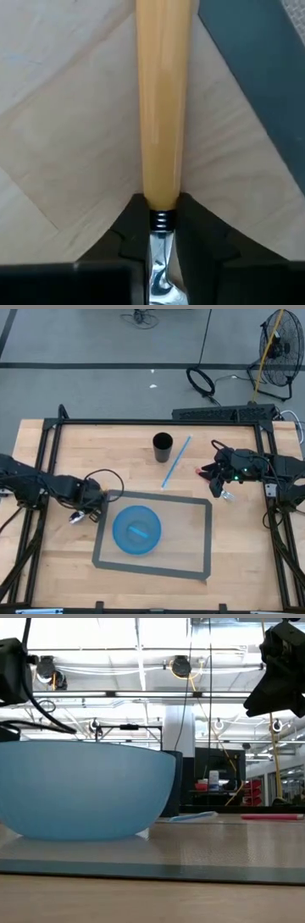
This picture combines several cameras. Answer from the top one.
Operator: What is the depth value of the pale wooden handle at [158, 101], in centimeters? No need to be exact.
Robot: Roughly 10 cm from the viewpoint.
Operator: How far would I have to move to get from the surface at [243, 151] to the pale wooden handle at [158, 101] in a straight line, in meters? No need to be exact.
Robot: Approximately 0.04 m.
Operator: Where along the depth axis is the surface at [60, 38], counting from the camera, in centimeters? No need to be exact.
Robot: Roughly 10 cm.
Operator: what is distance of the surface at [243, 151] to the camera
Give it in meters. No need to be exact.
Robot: The surface at [243, 151] sits about 0.10 m away.
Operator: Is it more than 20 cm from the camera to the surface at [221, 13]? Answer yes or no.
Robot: No
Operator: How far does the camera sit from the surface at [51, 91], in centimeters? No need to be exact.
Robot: Estimated at 10 cm.
